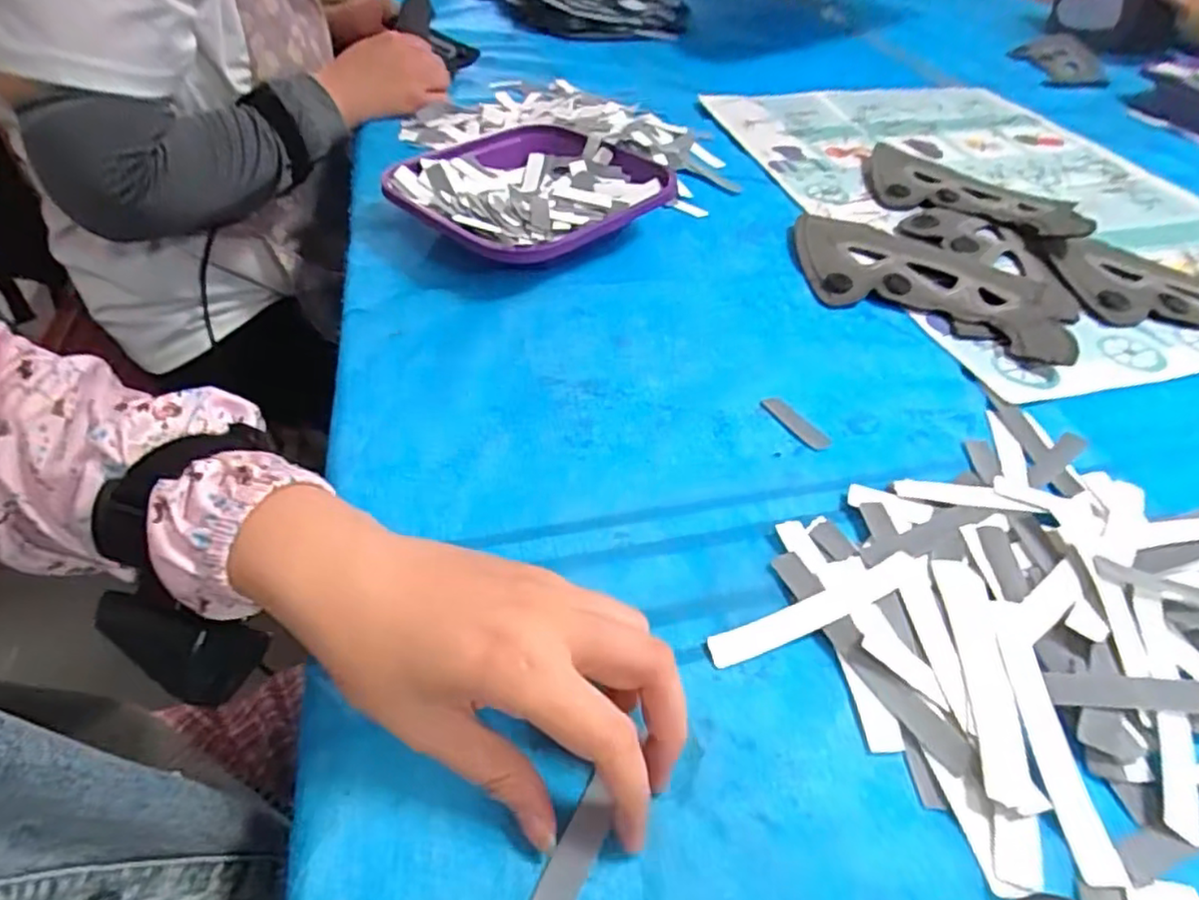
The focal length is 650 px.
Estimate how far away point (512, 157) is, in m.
0.498
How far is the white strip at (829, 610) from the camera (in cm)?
28.5
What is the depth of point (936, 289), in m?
0.473
